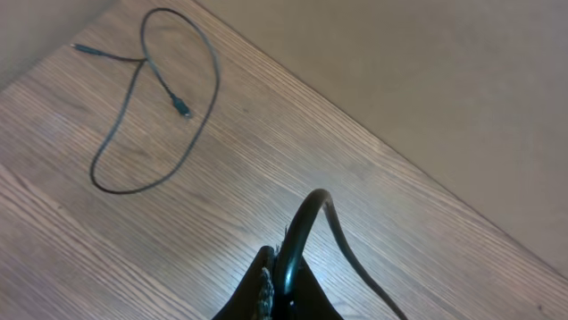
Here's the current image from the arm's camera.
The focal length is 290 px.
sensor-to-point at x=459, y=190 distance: 48.4 cm.
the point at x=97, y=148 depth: 41.3 cm.
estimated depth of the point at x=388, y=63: 37.2 cm.
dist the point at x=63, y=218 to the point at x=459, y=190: 59.7 cm.
